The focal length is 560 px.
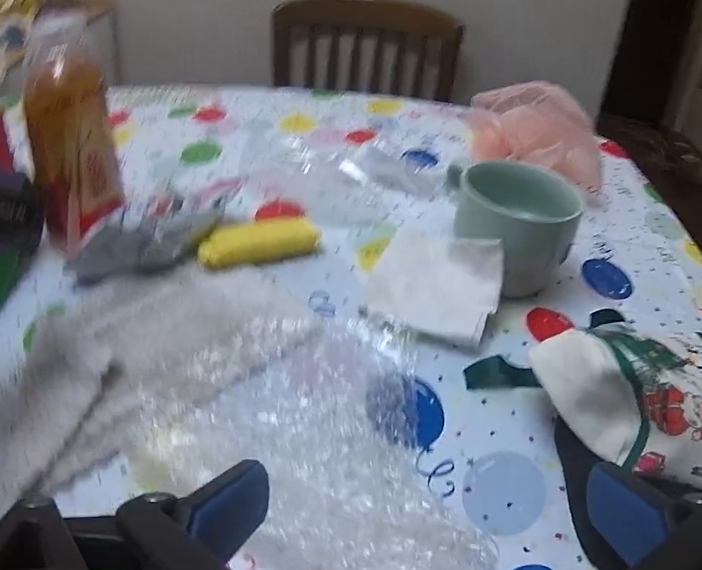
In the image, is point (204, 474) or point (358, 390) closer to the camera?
point (204, 474)

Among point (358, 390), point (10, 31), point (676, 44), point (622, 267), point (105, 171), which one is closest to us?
point (358, 390)

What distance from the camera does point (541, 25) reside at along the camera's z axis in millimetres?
1189

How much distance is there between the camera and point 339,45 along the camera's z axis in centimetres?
124.6

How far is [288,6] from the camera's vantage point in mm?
1159

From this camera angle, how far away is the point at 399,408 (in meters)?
0.302

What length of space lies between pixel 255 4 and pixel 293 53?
0.516 feet

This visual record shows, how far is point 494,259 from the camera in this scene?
34.9cm

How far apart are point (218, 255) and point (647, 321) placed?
1.028 feet

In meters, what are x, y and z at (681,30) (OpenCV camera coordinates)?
(1.726, -1.453, 2.427)

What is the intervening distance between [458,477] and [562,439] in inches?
2.57

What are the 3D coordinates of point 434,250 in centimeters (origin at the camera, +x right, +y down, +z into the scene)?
(5.8, -2.5, 38.9)

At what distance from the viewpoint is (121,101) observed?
0.665 metres

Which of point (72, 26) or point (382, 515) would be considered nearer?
point (382, 515)

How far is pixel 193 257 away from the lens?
0.392 m

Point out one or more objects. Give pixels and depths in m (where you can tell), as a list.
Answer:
- grey towel [147, 345]: 0.323 m
- yellow cloth roll [259, 244]: 0.389 m
- wooden chair [367, 46]: 1.243 m
- green mug [517, 225]: 0.335 m
- white napkin [438, 281]: 0.366 m
- pink mesh puff [539, 132]

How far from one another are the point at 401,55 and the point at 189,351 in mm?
1106

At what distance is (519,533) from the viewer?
24.1cm
